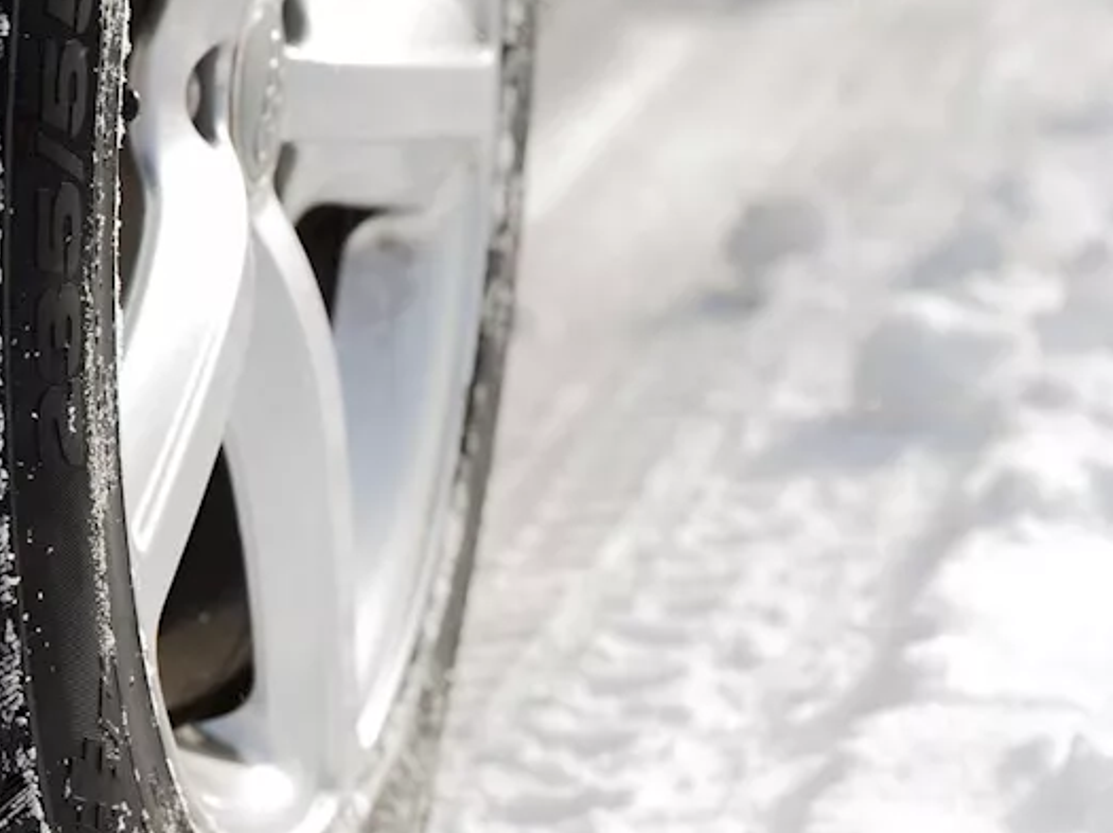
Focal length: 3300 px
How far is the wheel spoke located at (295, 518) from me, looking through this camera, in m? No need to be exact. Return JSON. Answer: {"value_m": 0.86}
